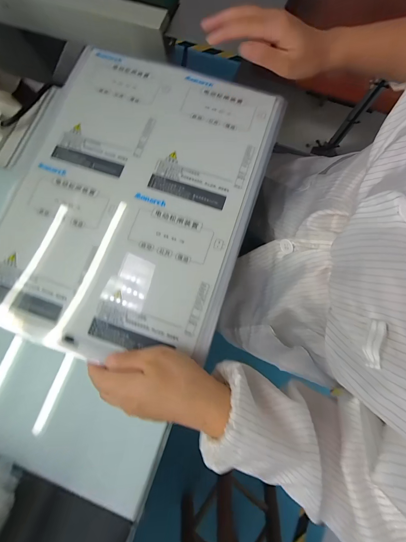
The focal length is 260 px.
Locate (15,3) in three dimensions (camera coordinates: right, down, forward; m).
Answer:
(-0.357, -0.509, 0.428)

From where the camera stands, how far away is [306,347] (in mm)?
359

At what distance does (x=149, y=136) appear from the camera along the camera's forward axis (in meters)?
0.311

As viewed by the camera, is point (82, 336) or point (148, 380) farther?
point (82, 336)

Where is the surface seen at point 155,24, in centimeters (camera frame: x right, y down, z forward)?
(-8.0, -41.8, 37.5)

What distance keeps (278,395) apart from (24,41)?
0.920 metres

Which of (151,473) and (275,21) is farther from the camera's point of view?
(151,473)

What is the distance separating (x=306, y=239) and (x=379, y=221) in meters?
0.104

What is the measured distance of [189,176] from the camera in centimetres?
30.4

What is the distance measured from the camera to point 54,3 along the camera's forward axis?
0.399 m

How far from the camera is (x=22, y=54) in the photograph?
0.603 m

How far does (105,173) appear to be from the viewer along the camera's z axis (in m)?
0.313

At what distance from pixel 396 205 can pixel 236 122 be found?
0.732 feet

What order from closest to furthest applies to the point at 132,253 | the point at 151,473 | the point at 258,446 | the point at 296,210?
the point at 258,446, the point at 132,253, the point at 296,210, the point at 151,473

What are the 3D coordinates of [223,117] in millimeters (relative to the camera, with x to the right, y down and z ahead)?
(27, -203, 307)

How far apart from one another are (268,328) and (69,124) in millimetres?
379

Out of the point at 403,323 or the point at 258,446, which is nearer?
the point at 403,323

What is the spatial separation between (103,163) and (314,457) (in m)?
0.367

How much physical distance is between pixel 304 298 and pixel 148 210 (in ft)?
0.686

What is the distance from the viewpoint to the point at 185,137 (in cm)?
30.8

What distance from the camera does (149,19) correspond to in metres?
0.375

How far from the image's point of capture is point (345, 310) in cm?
20.8

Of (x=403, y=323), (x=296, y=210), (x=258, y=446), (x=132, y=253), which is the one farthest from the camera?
(x=296, y=210)
